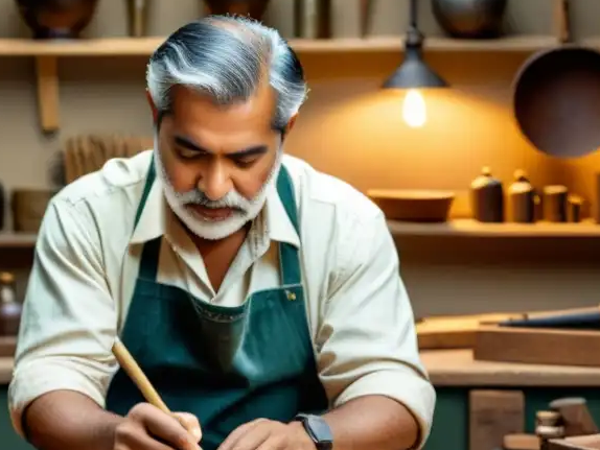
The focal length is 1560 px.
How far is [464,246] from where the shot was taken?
18.0 feet

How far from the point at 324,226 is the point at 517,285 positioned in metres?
2.52

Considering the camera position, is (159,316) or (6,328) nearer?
(159,316)

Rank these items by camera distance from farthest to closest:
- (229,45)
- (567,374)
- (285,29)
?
1. (285,29)
2. (567,374)
3. (229,45)

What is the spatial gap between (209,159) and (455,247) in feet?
9.27

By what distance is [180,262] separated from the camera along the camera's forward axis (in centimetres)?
305

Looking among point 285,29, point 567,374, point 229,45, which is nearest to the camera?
point 229,45

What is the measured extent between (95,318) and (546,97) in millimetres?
2723

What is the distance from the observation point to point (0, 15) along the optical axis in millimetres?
5354

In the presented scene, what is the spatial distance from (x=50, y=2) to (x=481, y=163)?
1584 millimetres

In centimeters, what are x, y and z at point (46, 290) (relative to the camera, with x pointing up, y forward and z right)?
(-12, 293, -48)

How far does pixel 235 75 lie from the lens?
8.95 ft

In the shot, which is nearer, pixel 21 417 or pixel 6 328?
pixel 21 417

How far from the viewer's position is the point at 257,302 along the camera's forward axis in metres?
3.04

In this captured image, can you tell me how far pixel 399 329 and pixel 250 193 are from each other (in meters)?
0.42

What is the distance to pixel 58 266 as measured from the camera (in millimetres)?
2960

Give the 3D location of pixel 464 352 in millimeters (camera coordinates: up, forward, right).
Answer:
(-401, 4920, 516)

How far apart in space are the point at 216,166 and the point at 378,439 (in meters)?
0.56

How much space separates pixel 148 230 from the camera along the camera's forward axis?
3.02 m

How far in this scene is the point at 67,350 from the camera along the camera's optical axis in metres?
2.86

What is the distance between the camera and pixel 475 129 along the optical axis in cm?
544

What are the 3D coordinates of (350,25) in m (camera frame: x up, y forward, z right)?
(0.68, 5.36, 0.17)

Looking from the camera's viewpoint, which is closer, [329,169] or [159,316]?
[159,316]
